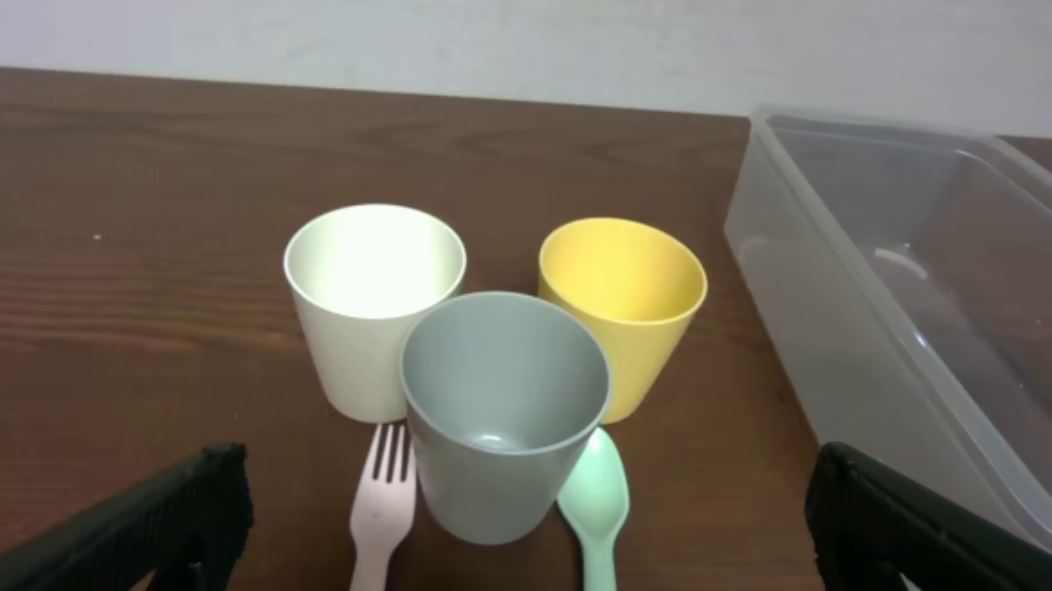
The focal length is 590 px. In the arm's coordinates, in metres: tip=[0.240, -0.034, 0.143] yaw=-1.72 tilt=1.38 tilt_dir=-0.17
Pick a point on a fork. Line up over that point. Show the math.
Fork: at (379, 521)
Where the gripper would land: below the picture
Error right in the picture ≈ -0.039 m
Error up in the picture ≈ 0.073 m
Picture right, in the arm's axes = (cos(yaw), sin(yaw)) = (cos(-1.72), sin(-1.72)) = (-0.149, -0.989)
Picture up, in the arm's axes = (-sin(yaw), cos(yaw)) = (0.989, -0.149)
Move = error right × picture right + error up × picture up = -0.039 × (-0.149, -0.989) + 0.073 × (0.989, -0.149) = (0.078, 0.028) m
New position = tip + move = (0.240, -0.034) + (0.078, 0.028) = (0.318, -0.006) m
Length of the move = √(0.078² + 0.028²) = 0.083 m
Already lined up (within 0.02 m)? 0.083 ≥ 0.02, so no
